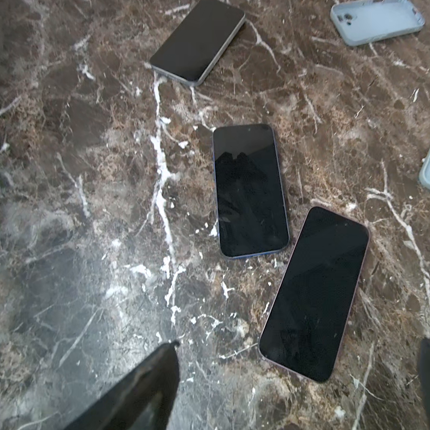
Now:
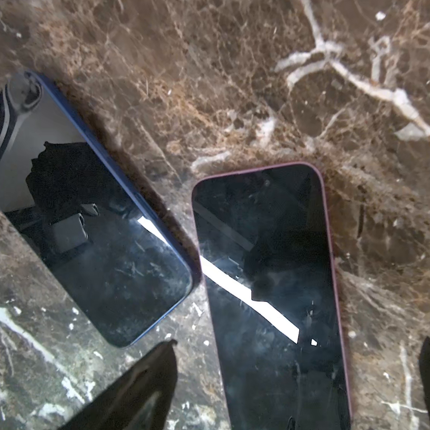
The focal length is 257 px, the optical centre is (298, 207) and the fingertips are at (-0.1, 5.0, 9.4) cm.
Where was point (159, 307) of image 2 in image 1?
[259, 247]
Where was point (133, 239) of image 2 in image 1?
[270, 209]
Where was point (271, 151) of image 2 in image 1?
[349, 215]
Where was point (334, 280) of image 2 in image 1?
[355, 287]
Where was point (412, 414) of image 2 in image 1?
[364, 392]
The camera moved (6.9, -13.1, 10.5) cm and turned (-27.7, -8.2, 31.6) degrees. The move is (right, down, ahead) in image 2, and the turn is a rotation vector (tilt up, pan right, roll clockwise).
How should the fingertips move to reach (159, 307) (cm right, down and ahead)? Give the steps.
Match in image 1: (259, 247)
Lens distortion: small
Without the rotation = (259, 247) rotated by (27.7, 8.2, -31.6) degrees = (287, 131)
Parallax in y = 131 − 307 = -176 px
Pixels from centre = 131 − 207 = -76 px
Depth = (focal length × move down − pixels from centre × move ahead) / parallax = (257 × (-13.1) − (-76) × 10.5) / (-176) = (-3366.7 − (-798)) / (-176) = -2568.7 / (-176) = 14.6 cm
Right of the camera ≈ -7.9 cm
Down from the camera ≈ 5.3 cm
From the fingertips = (right, down, depth) − fingertips = (-7.9, 5.3, 14.6) − (-0.1, 5.0, 9.4) = (-7.8, 0.3, 5.2) cm
Between the fingers? no
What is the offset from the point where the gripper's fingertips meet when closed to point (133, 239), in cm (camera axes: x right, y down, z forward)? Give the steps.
Match in image 1: (270, 209)
Lens distortion: small
Without the rotation = (270, 209) rotated by (27.7, 8.2, -31.6) degrees = (274, 88)
Parallax in y = 88 − 239 = -151 px
Pixels from centre = 88 − 207 = -119 px
Depth = (focal length × move down − pixels from centre × move ahead) / parallax = (257 × (-13.1) − (-119) × 10.5) / (-151) = (-3366.7 − (-1249.5)) / (-151) = -2117.2 / (-151) = 14.0 cm
Right of the camera = (x − centre x) × depth / focal length = (133 − 298) × 14.0 / 257 = -9.0 cm
Down from the camera = (y − centre y) × depth / focal length = (239 − 207) × 14.0 / 257 = 1.7 cm
From the fingertips = (right, down, depth) − fingertips = (-9.0, 1.7, 14.0) − (-0.1, 5.0, 9.4) = (-8.9, -3.3, 4.6) cm
Between the fingers? no
